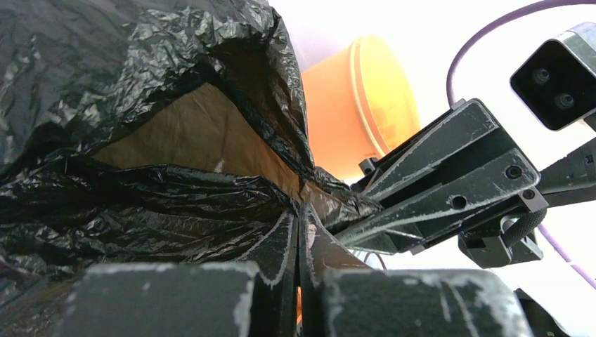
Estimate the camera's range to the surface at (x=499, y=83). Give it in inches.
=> 23.1 inches.
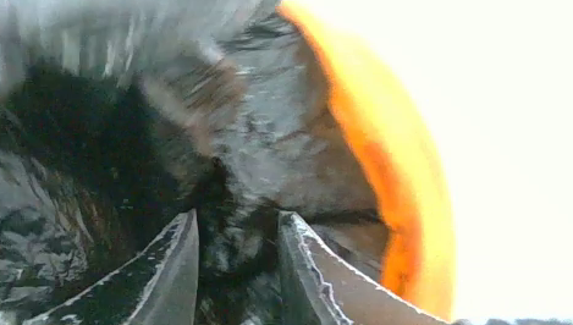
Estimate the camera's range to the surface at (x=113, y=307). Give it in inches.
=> 3.1 inches.
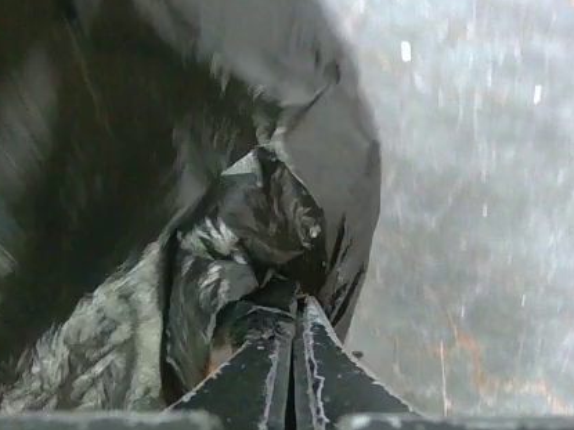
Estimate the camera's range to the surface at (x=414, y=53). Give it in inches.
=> 17.5 inches.
